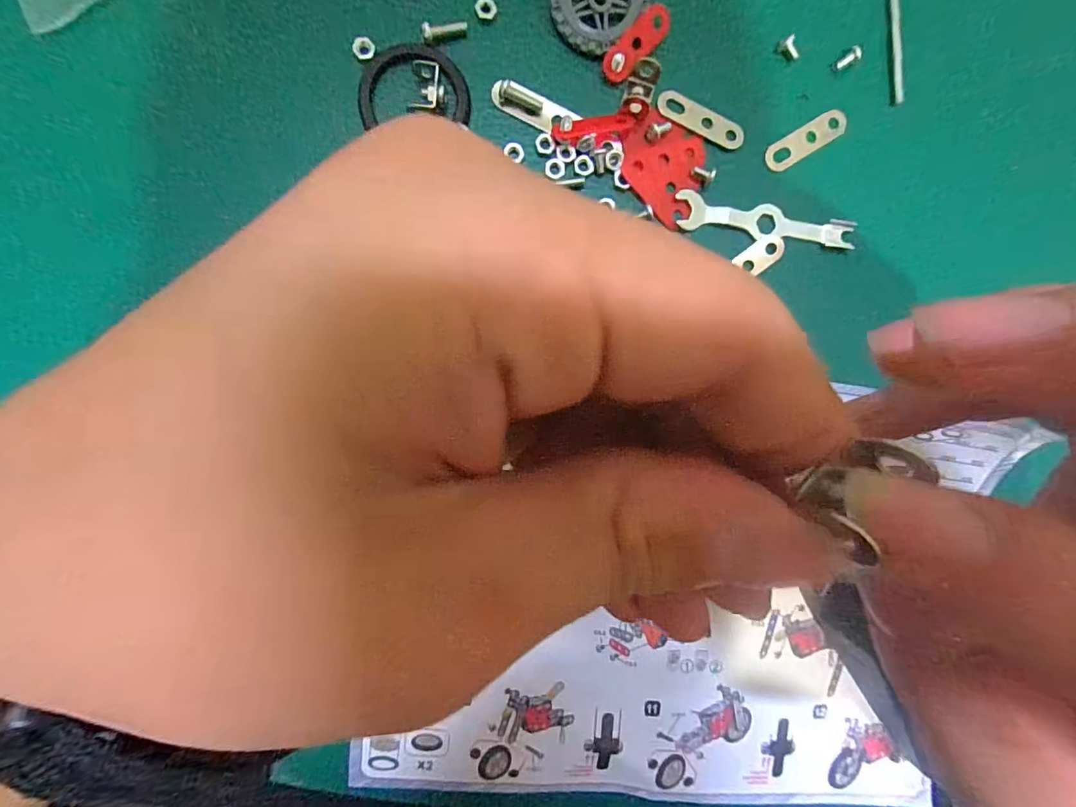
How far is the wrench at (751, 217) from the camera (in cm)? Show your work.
Edge pixels: (690, 210), (853, 231)
True size across the view ≈ 6.1 cm
Apparent size = sqrt((853 - 690)^2 + (231 - 210)^2) = 164 px
Focal length ≈ 460 px
Distance from the camera = focal length * true size / apparent size = 460 * 6.1 / 164 = 17.1 cm
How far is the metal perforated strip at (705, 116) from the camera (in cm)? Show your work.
Edge pixels: (658, 96), (743, 143)
True size across the view ≈ 3.5 cm
Apparent size = sqrt((743 - 658)^2 + (143 - 96)^2) = 97 px
Distance from the camera = focal length * true size / apparent size = 460 * 3.5 / 97 = 16.6 cm
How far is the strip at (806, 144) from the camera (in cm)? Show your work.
Edge pixels: (765, 165), (845, 116)
True size across the view ≈ 3.4 cm
Apparent size = sqrt((845 - 765)^2 + (165 - 116)^2) = 94 px
Distance from the camera = focal length * true size / apparent size = 460 * 3.4 / 94 = 16.6 cm
